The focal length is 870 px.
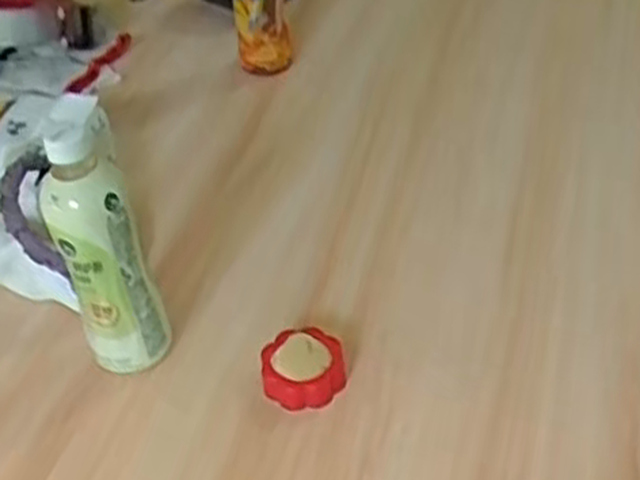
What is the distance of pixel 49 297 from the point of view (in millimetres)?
763

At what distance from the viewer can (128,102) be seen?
1.038 meters

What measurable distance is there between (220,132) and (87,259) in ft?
1.593

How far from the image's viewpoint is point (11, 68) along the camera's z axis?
103.7 centimetres

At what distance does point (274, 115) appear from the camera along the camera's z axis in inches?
41.40

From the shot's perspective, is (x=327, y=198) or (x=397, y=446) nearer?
(x=397, y=446)

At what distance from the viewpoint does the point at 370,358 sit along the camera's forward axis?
0.686 m

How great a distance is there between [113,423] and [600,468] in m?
0.356

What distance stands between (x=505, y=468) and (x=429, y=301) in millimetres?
178

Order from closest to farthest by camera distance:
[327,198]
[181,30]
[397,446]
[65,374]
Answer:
[397,446] < [65,374] < [327,198] < [181,30]

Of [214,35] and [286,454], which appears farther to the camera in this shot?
[214,35]

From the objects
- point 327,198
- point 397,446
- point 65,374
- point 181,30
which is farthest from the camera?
point 181,30

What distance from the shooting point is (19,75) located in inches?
40.71

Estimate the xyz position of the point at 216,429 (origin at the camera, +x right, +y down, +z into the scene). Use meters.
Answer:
(-0.080, 0.145, 0.667)

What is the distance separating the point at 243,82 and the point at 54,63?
0.238 metres

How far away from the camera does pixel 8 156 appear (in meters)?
0.815

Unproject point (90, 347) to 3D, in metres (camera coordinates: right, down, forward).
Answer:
(-0.187, 0.088, 0.708)

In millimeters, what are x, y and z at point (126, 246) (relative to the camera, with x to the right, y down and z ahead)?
(-141, 4, 635)

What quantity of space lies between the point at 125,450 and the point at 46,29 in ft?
2.115

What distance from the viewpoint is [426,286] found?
0.760 meters

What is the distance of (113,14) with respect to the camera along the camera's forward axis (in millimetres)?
1216

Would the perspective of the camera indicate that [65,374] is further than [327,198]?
No

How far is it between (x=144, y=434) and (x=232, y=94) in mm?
525
